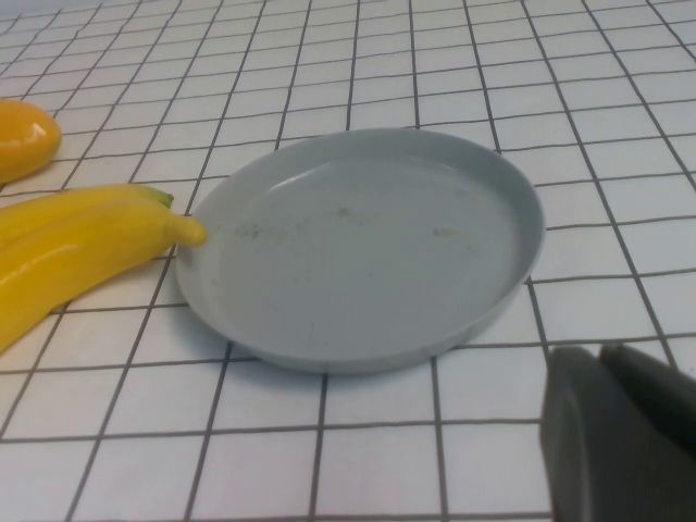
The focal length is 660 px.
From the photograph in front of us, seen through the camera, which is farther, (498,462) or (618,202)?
(618,202)

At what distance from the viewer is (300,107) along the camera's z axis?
499 millimetres

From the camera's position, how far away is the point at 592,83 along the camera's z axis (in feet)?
1.509

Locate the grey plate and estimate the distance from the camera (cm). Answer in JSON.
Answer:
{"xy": [358, 246], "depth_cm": 35.7}

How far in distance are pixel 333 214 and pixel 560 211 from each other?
0.413 feet

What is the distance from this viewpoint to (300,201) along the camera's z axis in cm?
39.6

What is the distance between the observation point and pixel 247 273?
355 mm

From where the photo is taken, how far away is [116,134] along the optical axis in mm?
509

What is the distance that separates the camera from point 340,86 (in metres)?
0.515

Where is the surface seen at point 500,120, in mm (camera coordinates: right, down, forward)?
(103, -103, 441)

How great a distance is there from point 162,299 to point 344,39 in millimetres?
331

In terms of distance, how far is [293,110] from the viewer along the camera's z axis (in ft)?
1.632

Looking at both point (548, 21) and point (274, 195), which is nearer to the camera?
point (274, 195)

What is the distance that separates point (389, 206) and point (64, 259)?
0.177m

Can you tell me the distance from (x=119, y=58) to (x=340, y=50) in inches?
8.55

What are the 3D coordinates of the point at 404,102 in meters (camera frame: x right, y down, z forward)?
(0.042, -0.125, 0.480)

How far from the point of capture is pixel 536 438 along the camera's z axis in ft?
0.850
